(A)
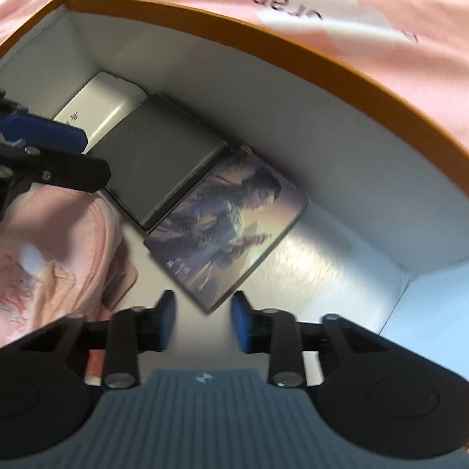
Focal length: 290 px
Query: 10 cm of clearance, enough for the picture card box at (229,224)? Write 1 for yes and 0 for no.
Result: 1
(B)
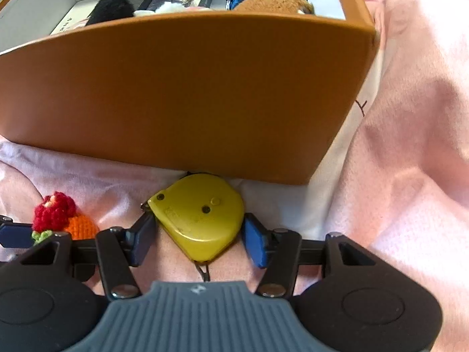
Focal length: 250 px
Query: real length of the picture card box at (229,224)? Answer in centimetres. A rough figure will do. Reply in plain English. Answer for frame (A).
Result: My estimate is 9 cm.
